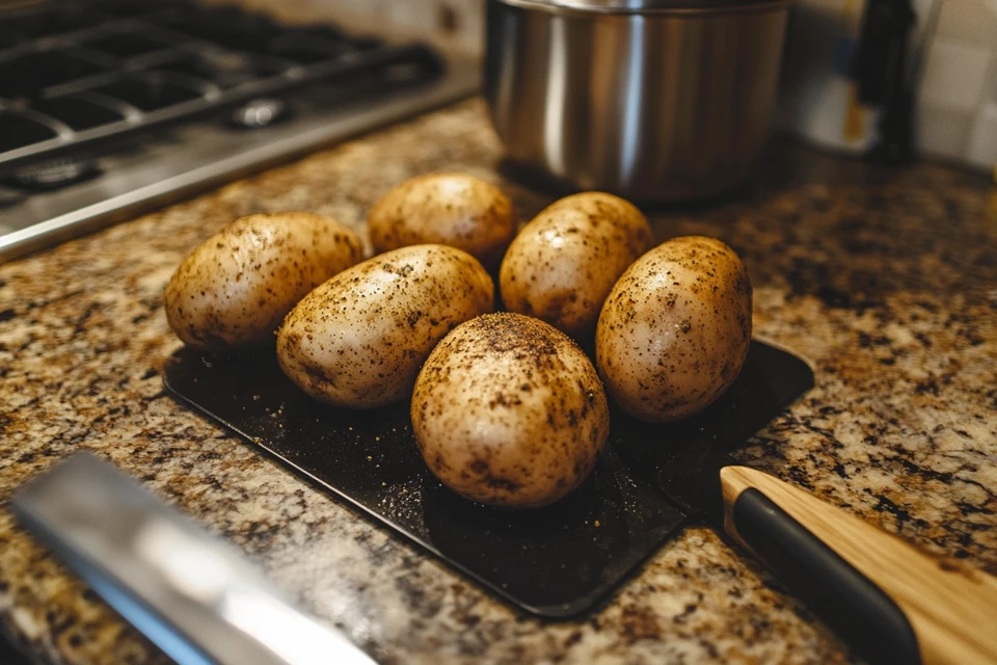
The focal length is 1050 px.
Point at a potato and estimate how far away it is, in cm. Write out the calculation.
Position in the image: (379, 324)
Edge pixels: (288, 376), (479, 264)
Apparent size = √((479 − 288)² + (376 − 264)²) = 221 px
Actual size ≈ 9.6 cm
Depth = focal length × actual size / apparent size = 1050 × 9.6 / 221 = 45.6 cm
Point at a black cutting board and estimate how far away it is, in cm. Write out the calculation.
Position in the image: (465, 528)
Edge pixels: (169, 388), (709, 486)
Apparent size = √((709 − 169)² + (486 − 388)²) = 549 px
Actual size ≈ 22.6 cm
Depth = focal length × actual size / apparent size = 1050 × 22.6 / 549 = 43.2 cm
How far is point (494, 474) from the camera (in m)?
0.39
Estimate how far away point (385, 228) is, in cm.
54.6
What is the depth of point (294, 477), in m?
0.44
